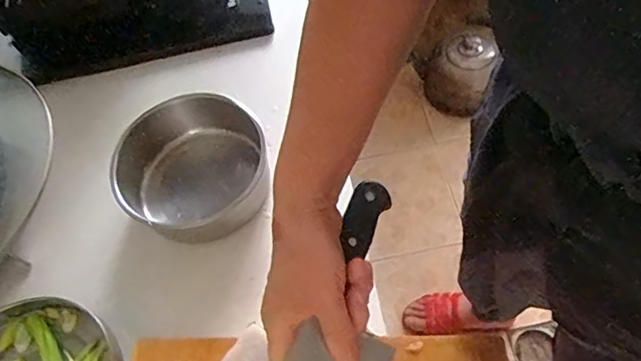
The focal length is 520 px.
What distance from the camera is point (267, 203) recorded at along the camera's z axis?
0.524m

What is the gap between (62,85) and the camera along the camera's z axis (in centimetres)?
60.9

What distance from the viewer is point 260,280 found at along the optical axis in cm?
50.3

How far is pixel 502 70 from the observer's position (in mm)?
378

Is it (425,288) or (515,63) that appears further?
(425,288)

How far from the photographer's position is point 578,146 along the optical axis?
37.7cm

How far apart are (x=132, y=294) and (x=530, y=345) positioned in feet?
3.182

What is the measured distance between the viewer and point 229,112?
1.903ft

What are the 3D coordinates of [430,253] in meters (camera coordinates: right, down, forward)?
(0.271, 0.179, 1.263)

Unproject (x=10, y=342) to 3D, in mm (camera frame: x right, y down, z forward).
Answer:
(-272, 142, 452)

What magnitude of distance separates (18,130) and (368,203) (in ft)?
1.344

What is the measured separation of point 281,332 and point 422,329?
0.861m

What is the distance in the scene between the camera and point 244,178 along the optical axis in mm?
539

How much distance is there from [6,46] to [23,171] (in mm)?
200

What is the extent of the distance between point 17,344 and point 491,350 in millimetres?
407

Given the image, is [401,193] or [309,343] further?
[401,193]

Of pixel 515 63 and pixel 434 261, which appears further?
pixel 434 261

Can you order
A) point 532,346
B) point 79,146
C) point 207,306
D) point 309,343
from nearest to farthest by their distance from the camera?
point 309,343 → point 207,306 → point 79,146 → point 532,346

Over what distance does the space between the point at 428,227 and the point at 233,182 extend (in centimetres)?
85.0

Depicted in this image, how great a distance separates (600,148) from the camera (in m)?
0.371

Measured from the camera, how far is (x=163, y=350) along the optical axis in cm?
44.9

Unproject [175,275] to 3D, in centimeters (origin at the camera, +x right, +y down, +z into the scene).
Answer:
(-14.0, 9.2, 49.8)

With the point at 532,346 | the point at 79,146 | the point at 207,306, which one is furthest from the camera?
the point at 532,346
